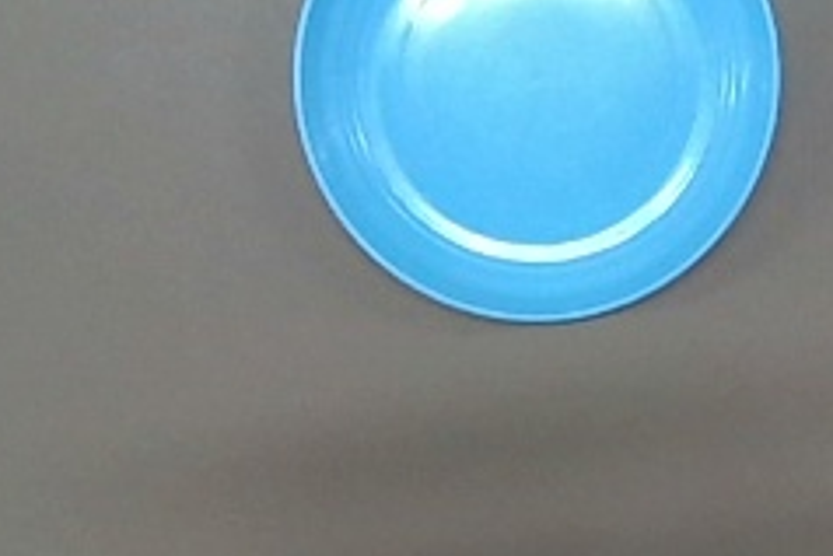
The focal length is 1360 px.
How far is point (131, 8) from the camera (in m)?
0.570
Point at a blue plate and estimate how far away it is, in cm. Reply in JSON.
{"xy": [537, 68], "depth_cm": 56.6}
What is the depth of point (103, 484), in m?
0.600
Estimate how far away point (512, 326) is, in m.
0.588
